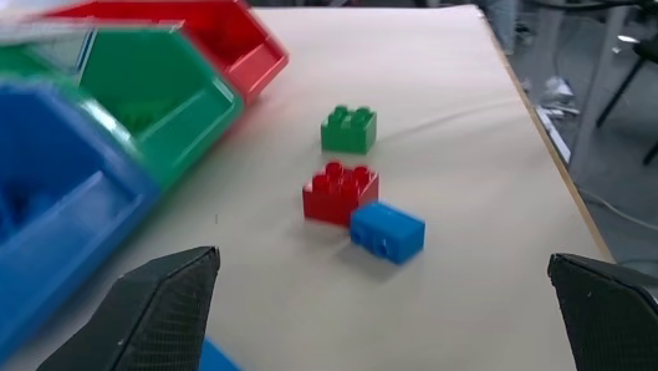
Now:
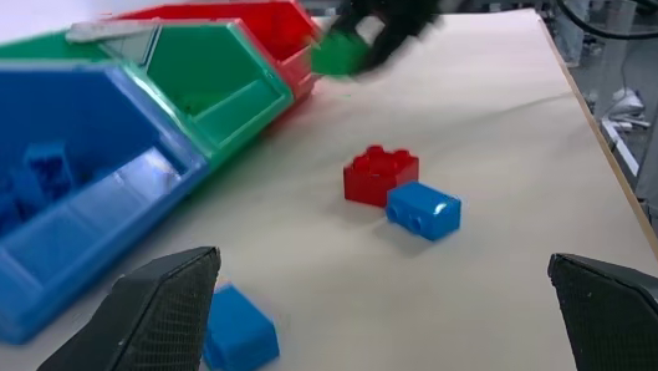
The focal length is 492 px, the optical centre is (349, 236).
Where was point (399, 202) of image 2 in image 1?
[363, 225]
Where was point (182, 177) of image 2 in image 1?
[132, 204]
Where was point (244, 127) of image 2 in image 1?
[194, 144]
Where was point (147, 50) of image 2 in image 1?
[81, 55]
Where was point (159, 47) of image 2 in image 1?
[95, 52]
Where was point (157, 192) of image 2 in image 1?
[106, 224]
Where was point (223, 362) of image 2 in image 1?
out of view
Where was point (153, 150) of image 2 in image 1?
[98, 176]
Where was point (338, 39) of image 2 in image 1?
moved
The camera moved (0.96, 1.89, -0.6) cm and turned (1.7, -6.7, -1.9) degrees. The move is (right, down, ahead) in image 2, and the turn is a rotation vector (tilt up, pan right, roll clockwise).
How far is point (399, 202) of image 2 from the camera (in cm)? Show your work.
Match in image 1: (363, 225)
Lens distortion: small
With the camera's turn undone = (363, 225) rotated by (-1.7, 6.7, 1.9) degrees = (421, 241)
Disparity in y = 241 − 202 = 39 px
Pixels from centre = 241 − 236 = 5 px
Depth = (focal length × move down − pixels from centre × move ahead) ÷ disparity = (492 × 1.89 − 5 × (-0.6)) ÷ 39 = (929.88 − (-3)) ÷ 39 = 932.88 ÷ 39 = 23.9 cm
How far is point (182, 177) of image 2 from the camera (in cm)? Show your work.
Match in image 1: (132, 204)
Lens distortion: small
With the camera's turn undone = (132, 204) rotated by (-1.7, 6.7, 1.9) degrees = (199, 214)
Disparity in y = 214 − 177 = 37 px
Pixels from centre = 214 − 236 = -22 px
Depth = (focal length × move down − pixels from centre × move ahead) ÷ disparity = (492 × 1.89 − (-22) × (-0.6)) ÷ 37 = (929.88 − 13.2) ÷ 37 = 916.68 ÷ 37 = 24.8 cm
